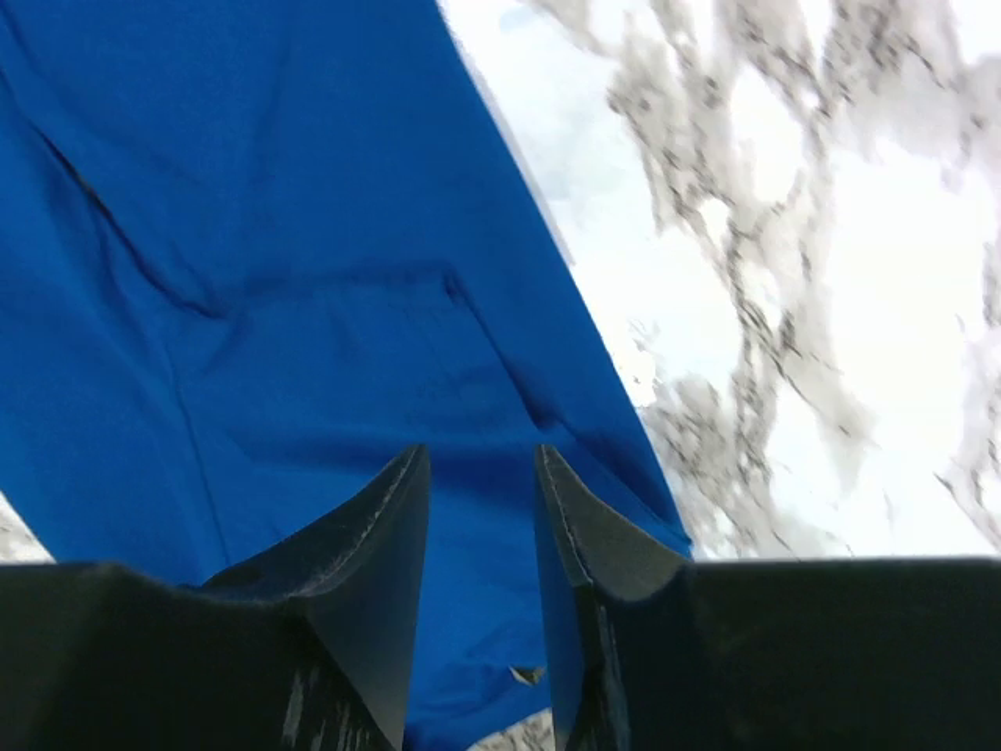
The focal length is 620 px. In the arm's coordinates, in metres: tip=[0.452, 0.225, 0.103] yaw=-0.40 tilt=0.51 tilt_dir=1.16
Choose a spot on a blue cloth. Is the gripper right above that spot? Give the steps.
Blue cloth: at (283, 269)
Spot straight below the gripper: (486, 356)
Offset right in the image ≈ -0.069 m
Offset up in the image ≈ 0.032 m
Image right, in the arm's axes = (cos(yaw), sin(yaw)) = (cos(-0.40), sin(-0.40)) = (0.921, -0.389)
Image up, in the arm's axes = (-sin(yaw), cos(yaw)) = (0.389, 0.921)
Move = offset right × image right + offset up × image up = -0.069 × (0.921, -0.389) + 0.032 × (0.389, 0.921) = (-0.051, 0.056) m
New position = tip + move = (0.452, 0.225) + (-0.051, 0.056) = (0.401, 0.281) m
Length of the move = √((-0.051)² + 0.056²) = 0.076 m
Lined up (within 0.02 m)? 0.076 ≥ 0.02, so no
